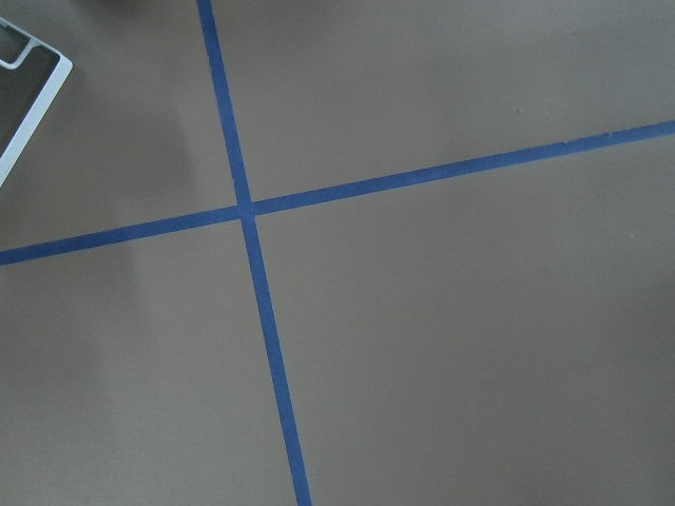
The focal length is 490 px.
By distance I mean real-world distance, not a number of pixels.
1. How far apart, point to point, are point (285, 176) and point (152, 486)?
approximately 232 mm
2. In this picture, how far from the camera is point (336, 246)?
approximately 344 mm
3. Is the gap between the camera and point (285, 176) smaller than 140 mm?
nope
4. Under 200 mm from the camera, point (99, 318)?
nope
